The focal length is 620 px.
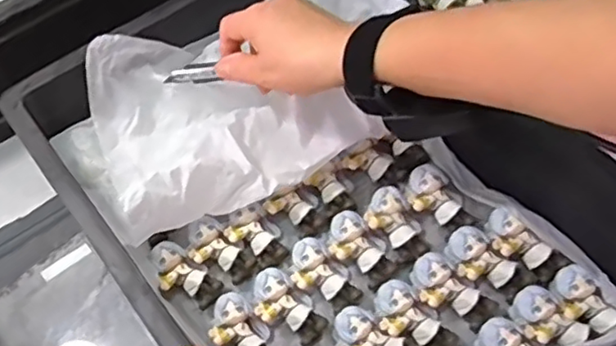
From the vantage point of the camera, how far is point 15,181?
54.4 cm

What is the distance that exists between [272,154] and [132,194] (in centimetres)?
12.2

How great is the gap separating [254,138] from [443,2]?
248 mm

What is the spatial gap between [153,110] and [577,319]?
36.6 centimetres

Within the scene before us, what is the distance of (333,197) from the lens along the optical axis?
0.51 meters

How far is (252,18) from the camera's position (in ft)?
1.52

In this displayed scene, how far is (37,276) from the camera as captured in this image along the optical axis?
1.603 ft

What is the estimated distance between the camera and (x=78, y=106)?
0.52 meters

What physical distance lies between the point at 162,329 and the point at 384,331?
16.1 centimetres

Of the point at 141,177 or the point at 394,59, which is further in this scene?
the point at 141,177

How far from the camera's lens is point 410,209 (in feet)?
1.65

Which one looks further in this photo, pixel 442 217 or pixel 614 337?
pixel 442 217

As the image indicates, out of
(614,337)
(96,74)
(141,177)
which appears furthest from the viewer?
(96,74)

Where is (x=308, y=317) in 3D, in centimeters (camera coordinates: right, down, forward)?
(-0.1, 10.6, 44.6)

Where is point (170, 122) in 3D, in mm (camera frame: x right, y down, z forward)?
(-122, -43, 547)

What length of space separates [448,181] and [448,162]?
0.02 meters

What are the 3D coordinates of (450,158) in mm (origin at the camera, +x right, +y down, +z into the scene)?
(113, -9, 533)

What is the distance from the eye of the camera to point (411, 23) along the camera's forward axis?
401 millimetres

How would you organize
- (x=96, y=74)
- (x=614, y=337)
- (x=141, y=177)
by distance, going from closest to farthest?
(x=614, y=337)
(x=141, y=177)
(x=96, y=74)

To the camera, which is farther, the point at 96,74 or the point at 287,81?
the point at 96,74

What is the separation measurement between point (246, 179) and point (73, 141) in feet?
0.54

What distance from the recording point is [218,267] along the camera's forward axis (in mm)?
484

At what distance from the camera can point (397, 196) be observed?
497 mm
